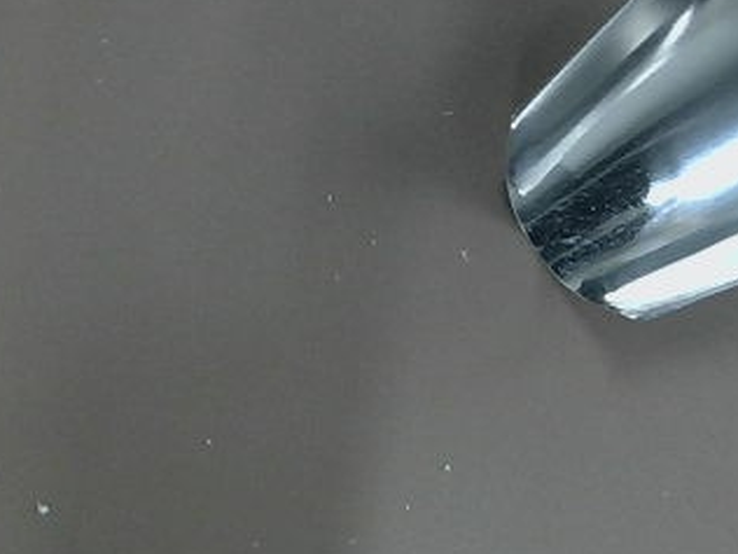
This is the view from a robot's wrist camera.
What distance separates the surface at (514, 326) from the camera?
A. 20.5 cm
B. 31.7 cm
B. 31.7 cm
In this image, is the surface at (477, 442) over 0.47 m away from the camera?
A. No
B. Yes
A. No
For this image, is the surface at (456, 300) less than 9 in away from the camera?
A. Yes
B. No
B. No
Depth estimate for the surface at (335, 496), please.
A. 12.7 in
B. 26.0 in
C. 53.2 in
A. 12.7 in
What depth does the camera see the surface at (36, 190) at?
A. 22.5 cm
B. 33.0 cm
B. 33.0 cm
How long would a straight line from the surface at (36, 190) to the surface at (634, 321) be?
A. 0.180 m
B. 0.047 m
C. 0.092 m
A. 0.180 m
